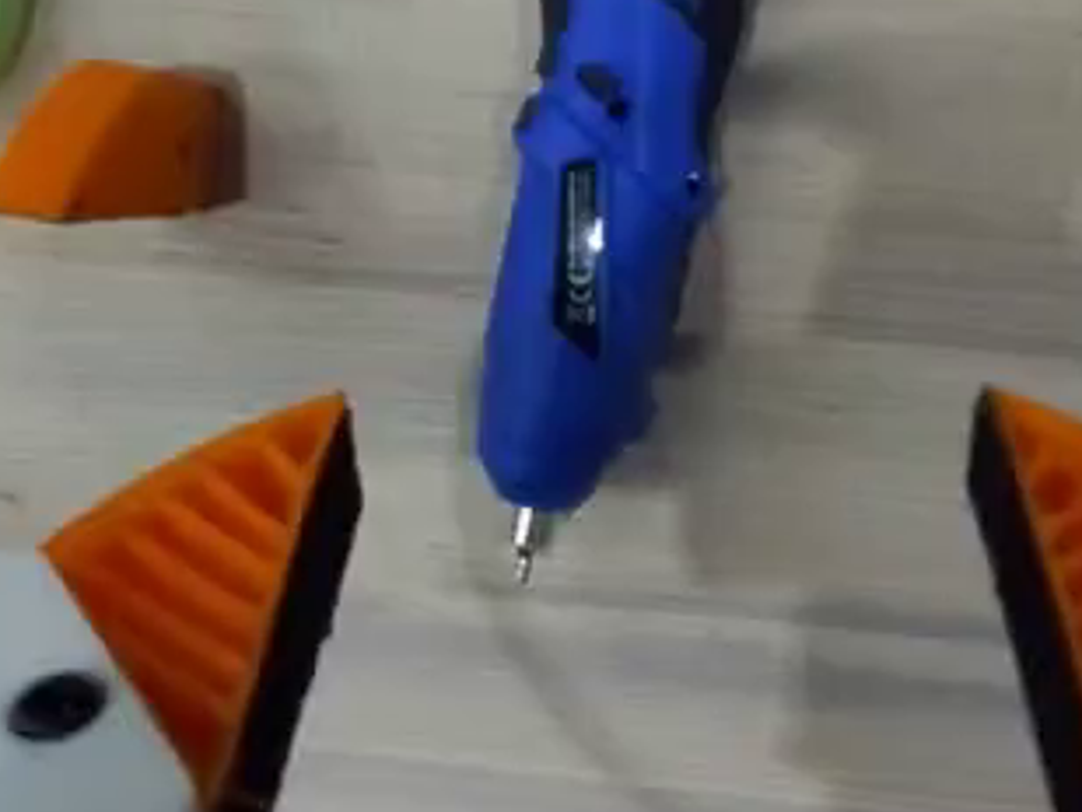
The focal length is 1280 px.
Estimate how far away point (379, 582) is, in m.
0.391
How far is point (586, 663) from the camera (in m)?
0.392
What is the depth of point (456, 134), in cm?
37.1
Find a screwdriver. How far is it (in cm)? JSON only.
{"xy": [604, 134], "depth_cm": 32.9}
